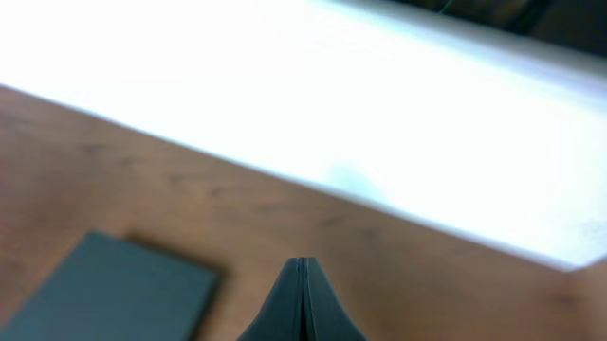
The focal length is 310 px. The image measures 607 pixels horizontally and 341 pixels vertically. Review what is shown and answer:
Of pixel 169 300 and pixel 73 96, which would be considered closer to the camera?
pixel 169 300

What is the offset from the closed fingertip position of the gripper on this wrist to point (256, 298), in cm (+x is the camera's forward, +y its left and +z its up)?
(42.5, 7.5, -18.5)

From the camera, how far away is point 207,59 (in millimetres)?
539

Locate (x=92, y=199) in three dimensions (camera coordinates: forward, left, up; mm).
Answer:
(591, 403, -58)

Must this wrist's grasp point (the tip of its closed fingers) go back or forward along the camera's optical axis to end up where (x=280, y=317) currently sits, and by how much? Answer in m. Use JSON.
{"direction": "back", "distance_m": 0.036}

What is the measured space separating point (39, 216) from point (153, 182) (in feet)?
0.64

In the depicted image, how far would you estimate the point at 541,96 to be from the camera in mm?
454

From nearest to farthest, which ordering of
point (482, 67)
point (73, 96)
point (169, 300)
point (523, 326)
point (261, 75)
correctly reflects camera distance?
1. point (169, 300)
2. point (482, 67)
3. point (261, 75)
4. point (523, 326)
5. point (73, 96)

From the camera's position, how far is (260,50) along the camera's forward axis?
50.6cm

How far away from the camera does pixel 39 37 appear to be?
0.60 meters

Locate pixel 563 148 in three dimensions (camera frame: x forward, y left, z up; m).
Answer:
(0.497, -0.429, 0.034)

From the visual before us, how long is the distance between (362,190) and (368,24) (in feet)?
1.14

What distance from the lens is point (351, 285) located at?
56.8 centimetres

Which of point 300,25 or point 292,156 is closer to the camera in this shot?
point 300,25

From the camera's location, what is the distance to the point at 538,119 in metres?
0.48

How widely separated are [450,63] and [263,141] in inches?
14.40

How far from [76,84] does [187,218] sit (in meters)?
0.40

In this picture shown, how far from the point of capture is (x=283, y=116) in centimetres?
58.5

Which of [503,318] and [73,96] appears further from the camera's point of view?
[73,96]

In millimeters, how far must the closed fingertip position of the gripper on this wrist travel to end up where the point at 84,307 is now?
430

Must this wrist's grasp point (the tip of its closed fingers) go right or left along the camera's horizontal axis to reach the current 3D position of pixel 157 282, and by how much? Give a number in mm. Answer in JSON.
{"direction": "left", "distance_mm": 201}

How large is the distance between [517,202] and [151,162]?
2.496 feet

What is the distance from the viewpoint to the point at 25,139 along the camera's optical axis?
0.66m

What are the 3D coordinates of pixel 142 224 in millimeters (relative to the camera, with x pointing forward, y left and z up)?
(574, 296, -103)

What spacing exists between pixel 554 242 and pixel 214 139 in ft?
2.46

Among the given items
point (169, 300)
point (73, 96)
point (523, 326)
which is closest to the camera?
point (169, 300)

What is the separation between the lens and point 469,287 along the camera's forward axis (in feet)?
2.00
